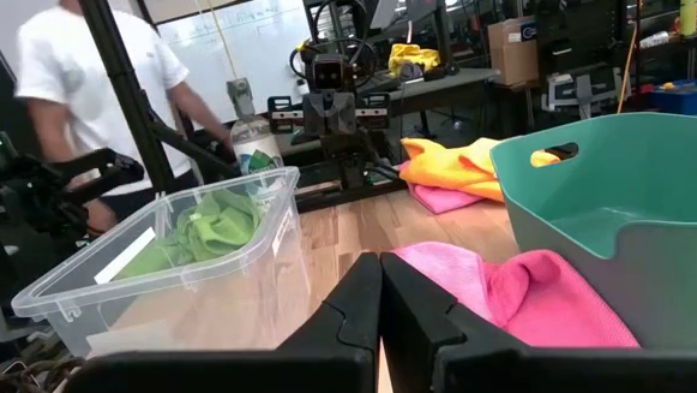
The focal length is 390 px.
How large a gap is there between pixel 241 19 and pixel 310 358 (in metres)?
3.797

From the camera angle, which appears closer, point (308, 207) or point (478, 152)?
point (478, 152)

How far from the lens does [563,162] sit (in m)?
0.469

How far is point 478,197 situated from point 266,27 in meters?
3.279

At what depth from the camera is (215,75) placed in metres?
3.484

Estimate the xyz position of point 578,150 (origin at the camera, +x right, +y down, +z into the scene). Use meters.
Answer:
(0.279, -0.055, 0.473)

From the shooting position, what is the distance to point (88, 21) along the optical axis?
66.1 cm

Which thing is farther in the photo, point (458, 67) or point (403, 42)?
point (403, 42)

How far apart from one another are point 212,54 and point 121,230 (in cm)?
344.0

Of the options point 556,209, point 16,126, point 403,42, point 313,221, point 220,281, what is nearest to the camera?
point 220,281

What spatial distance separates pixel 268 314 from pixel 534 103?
9.759ft

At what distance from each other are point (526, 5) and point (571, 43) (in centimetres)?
38.7

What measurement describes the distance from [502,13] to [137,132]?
2.607 metres

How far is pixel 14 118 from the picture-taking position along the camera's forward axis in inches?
98.97

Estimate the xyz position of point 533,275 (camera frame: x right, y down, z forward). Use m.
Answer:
(0.169, 0.073, 0.354)

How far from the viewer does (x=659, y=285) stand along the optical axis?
248 mm

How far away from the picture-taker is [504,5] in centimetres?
258.9

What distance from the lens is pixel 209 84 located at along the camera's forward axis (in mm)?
3501

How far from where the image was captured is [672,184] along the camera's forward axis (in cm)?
41.2

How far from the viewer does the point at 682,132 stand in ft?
1.294

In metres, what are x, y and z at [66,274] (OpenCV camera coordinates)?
(-0.232, 0.064, 0.315)

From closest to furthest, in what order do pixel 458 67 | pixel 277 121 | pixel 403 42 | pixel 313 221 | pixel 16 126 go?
1. pixel 277 121
2. pixel 313 221
3. pixel 458 67
4. pixel 403 42
5. pixel 16 126
